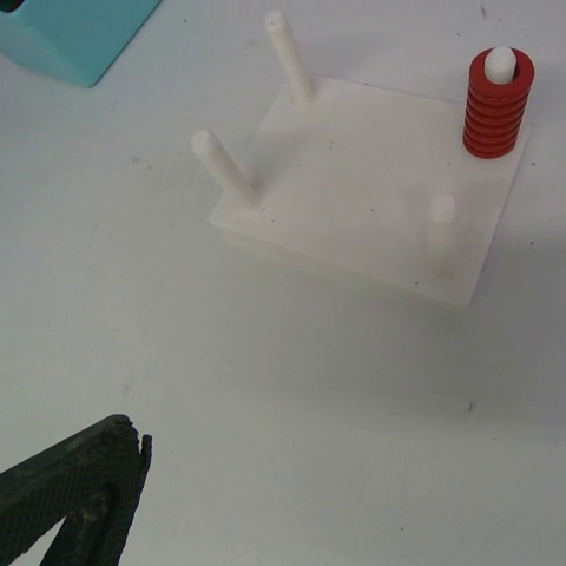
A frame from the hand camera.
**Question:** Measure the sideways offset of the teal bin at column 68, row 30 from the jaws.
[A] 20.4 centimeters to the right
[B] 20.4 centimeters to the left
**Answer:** B

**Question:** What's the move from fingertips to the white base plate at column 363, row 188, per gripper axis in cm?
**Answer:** 0.6 centimeters to the right, 0.1 centimeters up, 20.3 centimeters forward

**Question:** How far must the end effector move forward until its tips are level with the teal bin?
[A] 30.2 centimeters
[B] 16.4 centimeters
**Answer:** A

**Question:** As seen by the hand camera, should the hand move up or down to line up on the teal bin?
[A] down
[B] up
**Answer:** B

